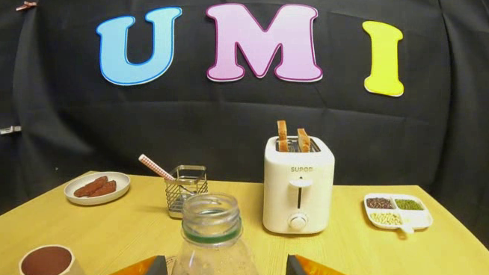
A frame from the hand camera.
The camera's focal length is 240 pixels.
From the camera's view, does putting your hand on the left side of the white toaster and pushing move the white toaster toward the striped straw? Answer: No
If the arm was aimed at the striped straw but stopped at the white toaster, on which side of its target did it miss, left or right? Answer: Right
